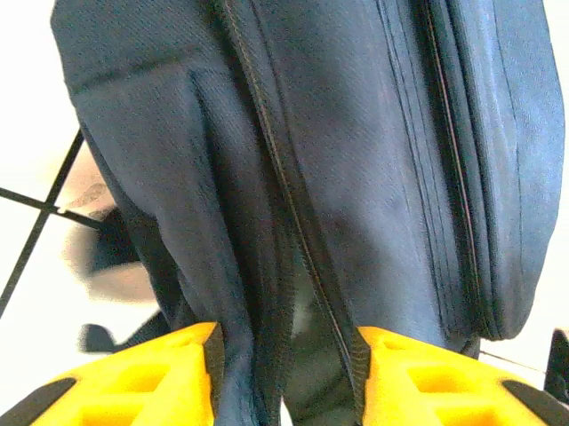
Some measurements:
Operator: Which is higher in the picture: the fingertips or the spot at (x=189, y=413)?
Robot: the fingertips
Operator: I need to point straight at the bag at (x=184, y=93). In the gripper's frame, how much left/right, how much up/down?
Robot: 24mm to the left, then 62mm up
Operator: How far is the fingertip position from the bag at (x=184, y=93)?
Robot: 68mm
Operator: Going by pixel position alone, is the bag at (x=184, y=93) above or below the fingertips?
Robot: above
